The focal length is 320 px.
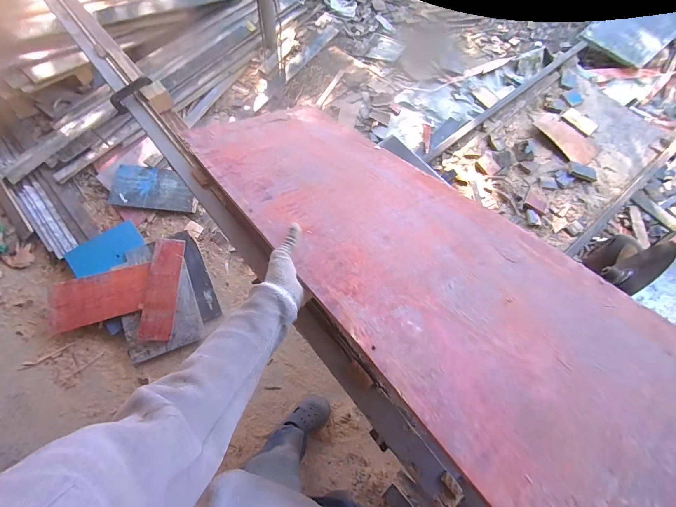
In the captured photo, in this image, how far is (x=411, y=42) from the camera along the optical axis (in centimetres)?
227.5

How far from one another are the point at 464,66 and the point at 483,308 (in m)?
2.01

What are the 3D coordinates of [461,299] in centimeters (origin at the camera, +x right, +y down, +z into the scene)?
(20.6, 7.6, 52.6)

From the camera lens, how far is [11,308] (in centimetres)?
146.8

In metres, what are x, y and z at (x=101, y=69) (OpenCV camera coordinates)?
(-0.720, -0.561, 0.965)

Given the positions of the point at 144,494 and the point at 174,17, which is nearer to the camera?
the point at 144,494

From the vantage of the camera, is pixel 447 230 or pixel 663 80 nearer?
pixel 447 230

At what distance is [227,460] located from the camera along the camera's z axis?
1.29 m

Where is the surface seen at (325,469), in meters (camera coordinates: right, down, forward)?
(-0.052, 0.896, 1.314)

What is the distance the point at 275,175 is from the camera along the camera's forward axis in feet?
2.55

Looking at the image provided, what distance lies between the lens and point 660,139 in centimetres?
104.0

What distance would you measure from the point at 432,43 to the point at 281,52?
3.544 feet

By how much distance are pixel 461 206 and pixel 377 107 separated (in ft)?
4.57

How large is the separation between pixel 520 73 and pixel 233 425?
2471 millimetres

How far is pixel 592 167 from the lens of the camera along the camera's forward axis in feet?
3.33

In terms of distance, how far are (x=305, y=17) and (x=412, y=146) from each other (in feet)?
3.99

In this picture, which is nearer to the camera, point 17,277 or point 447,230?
point 447,230

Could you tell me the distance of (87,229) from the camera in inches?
62.18

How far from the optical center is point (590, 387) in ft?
1.42

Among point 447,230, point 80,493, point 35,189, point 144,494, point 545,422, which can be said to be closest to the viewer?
point 80,493

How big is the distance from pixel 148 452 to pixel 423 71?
239.1 cm

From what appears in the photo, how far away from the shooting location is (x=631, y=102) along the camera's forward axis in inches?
73.74

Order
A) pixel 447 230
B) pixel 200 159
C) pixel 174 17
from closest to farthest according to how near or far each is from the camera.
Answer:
pixel 447 230 < pixel 200 159 < pixel 174 17
